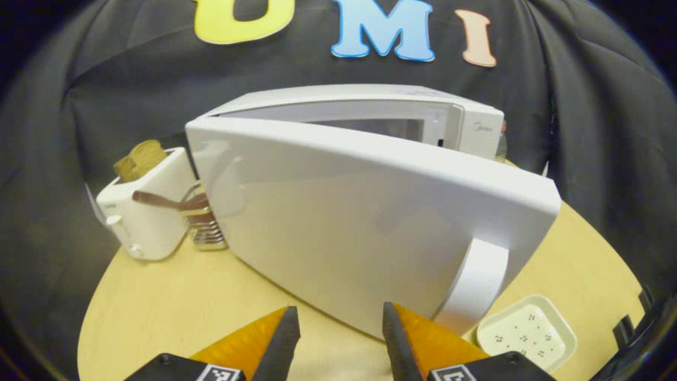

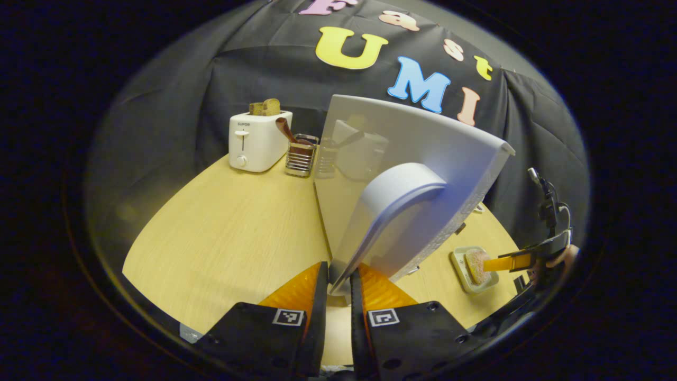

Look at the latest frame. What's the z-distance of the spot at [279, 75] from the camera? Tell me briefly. Somewhere near 55.7 centimeters.
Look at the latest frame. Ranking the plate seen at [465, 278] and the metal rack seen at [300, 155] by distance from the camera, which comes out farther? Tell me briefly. It's the metal rack.
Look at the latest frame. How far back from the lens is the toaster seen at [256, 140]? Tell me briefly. Somewhere near 37.1 centimeters.
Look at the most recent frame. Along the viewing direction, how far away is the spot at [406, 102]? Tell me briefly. It's roughly 74.6 centimeters from the lens.
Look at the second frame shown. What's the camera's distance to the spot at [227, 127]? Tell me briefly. I'd say 62.5 centimeters.
